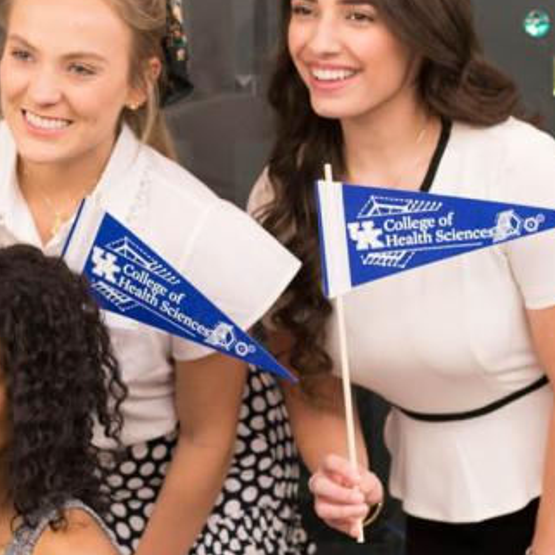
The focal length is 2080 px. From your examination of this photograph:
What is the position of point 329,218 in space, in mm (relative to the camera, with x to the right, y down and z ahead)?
(67, -76, 2697)

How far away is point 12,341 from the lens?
243cm

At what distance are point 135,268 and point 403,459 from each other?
62 centimetres

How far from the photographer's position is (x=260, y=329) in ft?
9.85

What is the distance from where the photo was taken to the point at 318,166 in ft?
9.86

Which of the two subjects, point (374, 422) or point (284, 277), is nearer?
point (284, 277)

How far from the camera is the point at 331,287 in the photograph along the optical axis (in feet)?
8.82

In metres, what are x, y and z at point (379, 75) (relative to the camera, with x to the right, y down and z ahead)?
(0.14, -0.28, 2.88)

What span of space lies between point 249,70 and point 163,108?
19cm

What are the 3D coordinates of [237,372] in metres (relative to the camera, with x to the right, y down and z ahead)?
(-0.06, 0.13, 2.89)

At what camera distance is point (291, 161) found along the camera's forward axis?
3.03m

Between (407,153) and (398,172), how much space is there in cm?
3

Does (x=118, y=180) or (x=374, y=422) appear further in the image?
(x=374, y=422)

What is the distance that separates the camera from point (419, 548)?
3.10 meters

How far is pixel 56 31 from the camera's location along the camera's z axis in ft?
9.21

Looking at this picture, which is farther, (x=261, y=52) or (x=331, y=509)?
(x=261, y=52)

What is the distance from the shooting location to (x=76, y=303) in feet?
8.25

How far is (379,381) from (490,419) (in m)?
0.16

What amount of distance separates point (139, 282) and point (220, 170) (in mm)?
840

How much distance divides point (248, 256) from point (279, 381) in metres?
0.33

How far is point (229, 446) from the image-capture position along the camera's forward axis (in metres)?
2.92
